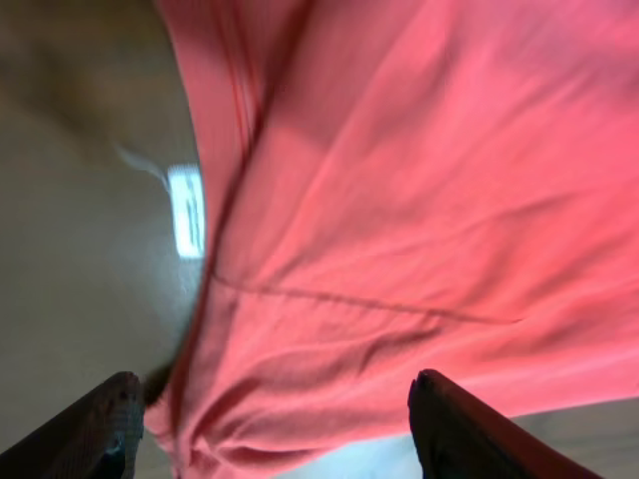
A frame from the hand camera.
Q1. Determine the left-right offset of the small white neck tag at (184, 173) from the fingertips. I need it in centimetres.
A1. 3.1 centimetres to the left.

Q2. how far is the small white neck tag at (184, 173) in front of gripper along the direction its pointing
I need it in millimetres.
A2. Approx. 73 millimetres.

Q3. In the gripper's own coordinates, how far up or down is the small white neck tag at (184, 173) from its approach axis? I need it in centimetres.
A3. 2.7 centimetres up.

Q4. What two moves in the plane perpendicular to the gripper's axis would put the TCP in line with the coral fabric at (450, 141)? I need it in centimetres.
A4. 6.4 centimetres to the right; 3.5 centimetres up.

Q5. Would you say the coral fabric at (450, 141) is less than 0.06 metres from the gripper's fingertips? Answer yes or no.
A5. No.

